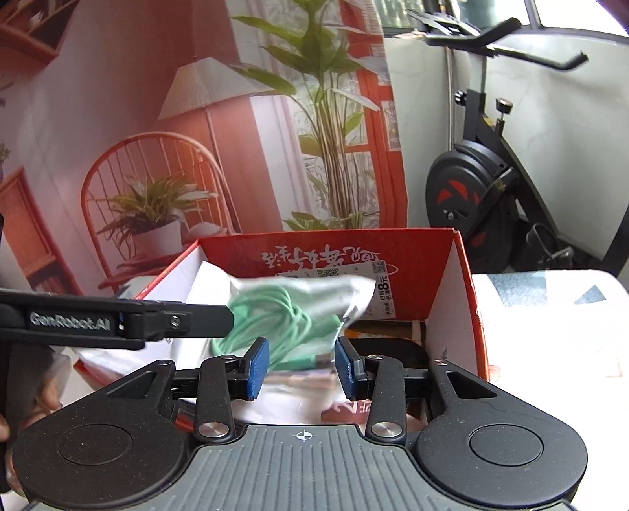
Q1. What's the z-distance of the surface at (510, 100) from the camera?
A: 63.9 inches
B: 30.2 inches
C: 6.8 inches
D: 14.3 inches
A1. B

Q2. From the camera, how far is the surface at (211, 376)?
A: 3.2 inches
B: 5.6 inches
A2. A

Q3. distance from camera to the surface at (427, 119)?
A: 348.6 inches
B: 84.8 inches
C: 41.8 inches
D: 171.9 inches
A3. C

